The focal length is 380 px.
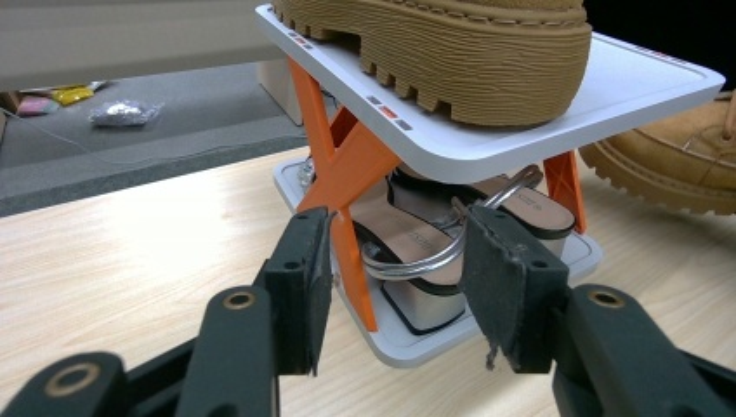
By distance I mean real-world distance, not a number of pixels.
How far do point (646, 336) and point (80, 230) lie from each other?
0.41 m

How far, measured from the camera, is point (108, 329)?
26.6 cm

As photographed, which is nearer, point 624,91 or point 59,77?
point 624,91

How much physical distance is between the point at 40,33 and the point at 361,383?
146.9cm

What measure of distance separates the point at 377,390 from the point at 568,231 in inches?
7.26

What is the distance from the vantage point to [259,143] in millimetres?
1628

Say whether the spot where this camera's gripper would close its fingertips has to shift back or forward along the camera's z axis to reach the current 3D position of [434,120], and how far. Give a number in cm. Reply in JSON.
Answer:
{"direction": "forward", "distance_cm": 6.6}

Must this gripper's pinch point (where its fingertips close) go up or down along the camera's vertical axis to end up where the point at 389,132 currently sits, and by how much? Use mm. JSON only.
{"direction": "up", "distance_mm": 42}

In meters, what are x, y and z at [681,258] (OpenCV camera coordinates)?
(0.306, 0.048, 0.364)

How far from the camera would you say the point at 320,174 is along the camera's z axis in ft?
0.88

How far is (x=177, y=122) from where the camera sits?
170.1 centimetres

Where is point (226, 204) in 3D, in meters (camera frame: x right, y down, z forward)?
(-0.141, -0.005, 0.377)

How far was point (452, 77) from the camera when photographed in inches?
6.44

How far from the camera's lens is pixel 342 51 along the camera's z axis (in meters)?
0.24

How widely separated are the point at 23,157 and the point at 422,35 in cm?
182.8

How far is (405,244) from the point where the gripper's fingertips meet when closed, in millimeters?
159

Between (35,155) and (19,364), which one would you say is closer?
(19,364)

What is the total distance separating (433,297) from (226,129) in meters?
1.65

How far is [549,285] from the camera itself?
2.86 inches

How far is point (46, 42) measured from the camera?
1.15 metres

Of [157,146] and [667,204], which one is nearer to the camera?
[667,204]

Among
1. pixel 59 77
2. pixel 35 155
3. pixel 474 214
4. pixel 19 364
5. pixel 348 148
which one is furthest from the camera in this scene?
pixel 35 155

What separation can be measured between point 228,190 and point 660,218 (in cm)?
46.7

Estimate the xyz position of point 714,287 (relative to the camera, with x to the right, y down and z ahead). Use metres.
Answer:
(0.313, 0.071, 0.338)

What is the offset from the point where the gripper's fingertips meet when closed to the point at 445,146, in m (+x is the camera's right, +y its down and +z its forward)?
(0.022, -0.033, 0.042)

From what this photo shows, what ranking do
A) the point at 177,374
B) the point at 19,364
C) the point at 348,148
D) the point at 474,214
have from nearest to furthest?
the point at 177,374 < the point at 474,214 < the point at 348,148 < the point at 19,364

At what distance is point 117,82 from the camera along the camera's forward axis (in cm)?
195.0
